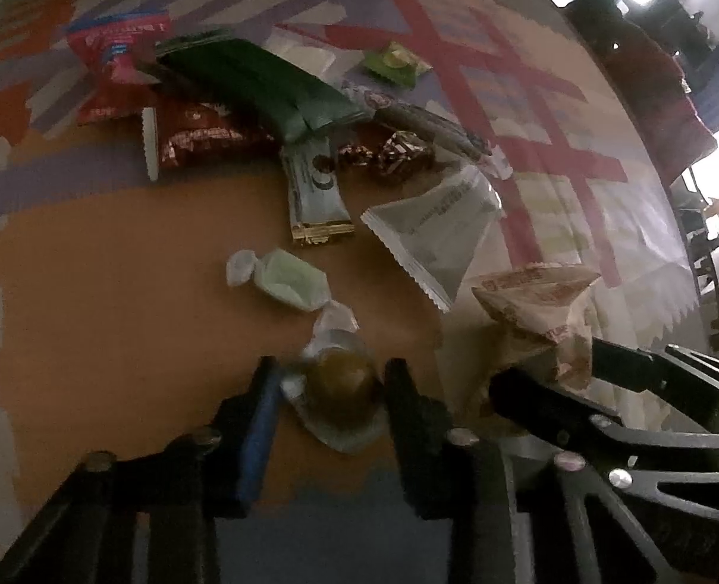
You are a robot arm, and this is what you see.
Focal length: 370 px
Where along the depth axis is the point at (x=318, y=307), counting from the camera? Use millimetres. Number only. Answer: 131
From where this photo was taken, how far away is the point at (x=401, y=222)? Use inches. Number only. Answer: 5.4
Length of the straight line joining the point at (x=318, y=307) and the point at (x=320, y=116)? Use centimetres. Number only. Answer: 7.3
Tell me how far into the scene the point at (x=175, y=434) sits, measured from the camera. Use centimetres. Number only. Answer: 10.8
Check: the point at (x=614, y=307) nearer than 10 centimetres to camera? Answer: No
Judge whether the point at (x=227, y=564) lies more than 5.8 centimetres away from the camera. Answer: Yes
